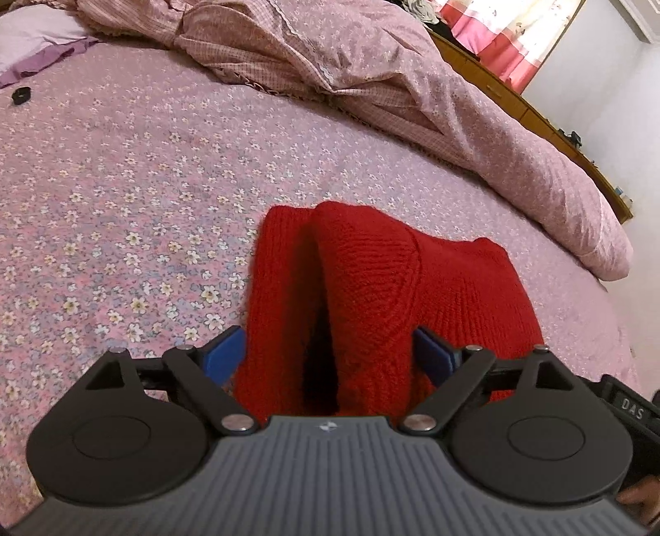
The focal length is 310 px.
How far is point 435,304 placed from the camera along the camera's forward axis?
16.2cm

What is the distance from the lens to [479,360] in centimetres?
8.8

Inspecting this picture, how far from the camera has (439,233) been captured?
1.273 ft

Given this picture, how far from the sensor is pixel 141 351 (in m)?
0.15

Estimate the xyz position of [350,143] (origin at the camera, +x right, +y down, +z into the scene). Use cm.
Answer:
(2.9, -17.3, 43.8)

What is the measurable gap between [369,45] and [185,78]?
1.109ft

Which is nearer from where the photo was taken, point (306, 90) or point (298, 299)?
point (298, 299)

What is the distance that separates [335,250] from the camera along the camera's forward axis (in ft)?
0.54

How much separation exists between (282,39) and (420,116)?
0.899 ft

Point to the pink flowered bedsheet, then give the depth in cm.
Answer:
(124, 185), 21.2 cm

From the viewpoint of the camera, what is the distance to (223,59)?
1.322ft

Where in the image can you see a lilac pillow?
(34, 45)

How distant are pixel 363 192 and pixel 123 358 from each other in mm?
327

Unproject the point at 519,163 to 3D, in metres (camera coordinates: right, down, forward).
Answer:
(0.384, -0.195, 0.521)

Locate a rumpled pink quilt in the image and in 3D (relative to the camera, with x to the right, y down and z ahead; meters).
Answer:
[370,70], at (0.066, -0.312, 0.438)

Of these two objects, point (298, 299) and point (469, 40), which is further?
point (469, 40)

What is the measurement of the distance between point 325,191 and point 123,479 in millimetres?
318

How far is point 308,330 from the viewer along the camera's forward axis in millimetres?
169

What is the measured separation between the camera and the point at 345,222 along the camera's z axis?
0.18 m

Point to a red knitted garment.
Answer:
(392, 285)

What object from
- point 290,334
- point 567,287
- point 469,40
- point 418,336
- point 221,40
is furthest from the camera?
point 469,40
